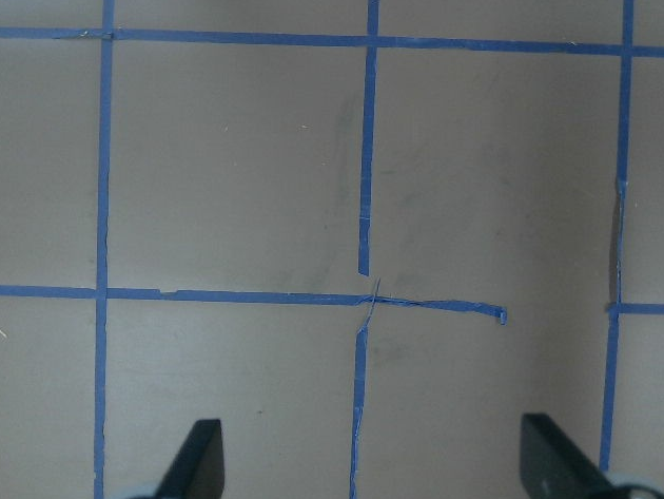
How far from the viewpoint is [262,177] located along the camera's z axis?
45.2cm

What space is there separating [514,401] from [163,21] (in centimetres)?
47.9

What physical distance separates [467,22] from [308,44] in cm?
14.6

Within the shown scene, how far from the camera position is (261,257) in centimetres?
45.5

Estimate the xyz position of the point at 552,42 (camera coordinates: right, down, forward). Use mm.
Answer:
(202, -189, 448)

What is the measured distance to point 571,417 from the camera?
1.518 ft

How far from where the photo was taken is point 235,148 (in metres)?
0.451

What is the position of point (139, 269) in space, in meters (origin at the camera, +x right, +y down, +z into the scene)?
(-0.179, 0.019, 0.455)

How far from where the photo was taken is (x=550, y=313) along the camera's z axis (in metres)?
0.458

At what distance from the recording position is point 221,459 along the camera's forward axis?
146 mm

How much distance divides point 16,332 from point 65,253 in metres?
0.089

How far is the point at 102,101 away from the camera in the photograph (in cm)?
44.8

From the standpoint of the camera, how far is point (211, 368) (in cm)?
45.9

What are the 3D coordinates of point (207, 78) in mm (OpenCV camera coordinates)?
(-114, -156, 448)

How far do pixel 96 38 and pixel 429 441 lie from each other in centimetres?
48.5

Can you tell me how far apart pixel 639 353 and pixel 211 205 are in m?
0.425

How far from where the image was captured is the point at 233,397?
46.0 centimetres

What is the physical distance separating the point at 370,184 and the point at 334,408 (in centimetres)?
21.3
